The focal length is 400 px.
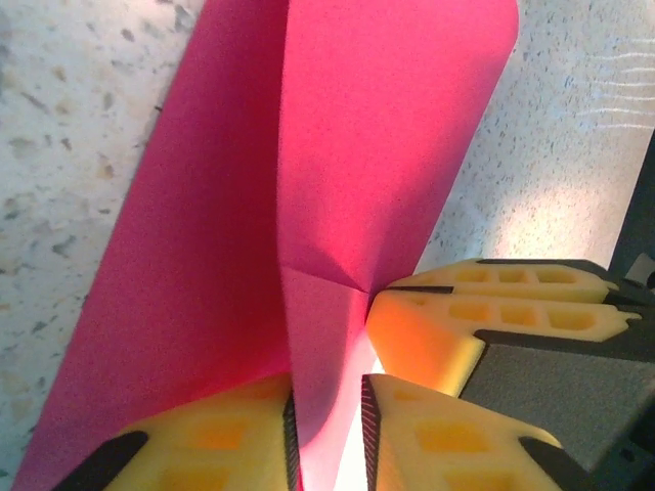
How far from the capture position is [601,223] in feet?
1.291

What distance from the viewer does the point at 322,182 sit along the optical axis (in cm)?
10.3

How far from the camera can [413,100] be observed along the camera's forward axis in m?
0.121

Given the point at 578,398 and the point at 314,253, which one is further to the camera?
the point at 314,253

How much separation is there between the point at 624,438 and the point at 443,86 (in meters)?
0.107

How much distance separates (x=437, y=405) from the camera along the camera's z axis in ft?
0.235

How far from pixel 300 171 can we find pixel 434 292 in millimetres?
54

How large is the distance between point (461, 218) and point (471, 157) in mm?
24

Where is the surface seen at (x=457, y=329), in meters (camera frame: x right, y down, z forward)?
(0.031, 0.020, 0.094)

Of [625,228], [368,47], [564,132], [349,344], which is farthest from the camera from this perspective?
[625,228]

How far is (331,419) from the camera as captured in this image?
12.7 centimetres

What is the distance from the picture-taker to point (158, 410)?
0.086m

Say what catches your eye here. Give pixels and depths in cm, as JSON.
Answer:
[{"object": "sheet", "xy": [358, 133], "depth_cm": 10.7}]

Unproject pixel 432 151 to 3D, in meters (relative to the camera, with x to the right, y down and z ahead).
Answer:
(0.035, -0.031, 0.132)

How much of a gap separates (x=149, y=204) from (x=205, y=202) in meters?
0.013

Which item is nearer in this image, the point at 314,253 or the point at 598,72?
the point at 314,253

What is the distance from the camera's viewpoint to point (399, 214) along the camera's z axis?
5.00 inches

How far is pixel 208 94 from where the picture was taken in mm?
73
